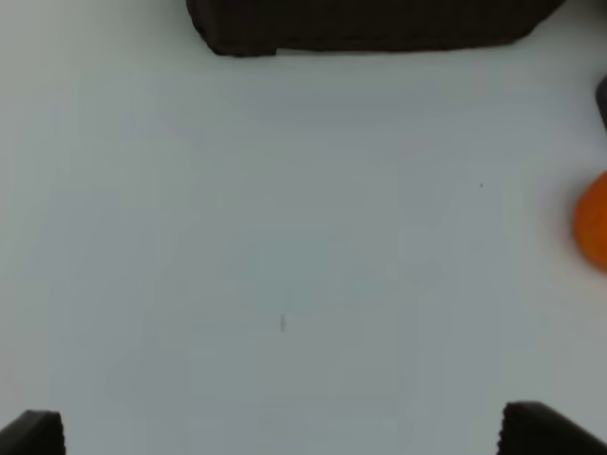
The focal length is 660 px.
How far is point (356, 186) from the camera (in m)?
0.449
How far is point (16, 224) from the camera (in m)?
0.423
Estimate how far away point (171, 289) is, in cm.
41.7
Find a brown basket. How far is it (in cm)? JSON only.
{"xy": [367, 25], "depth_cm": 44.3}
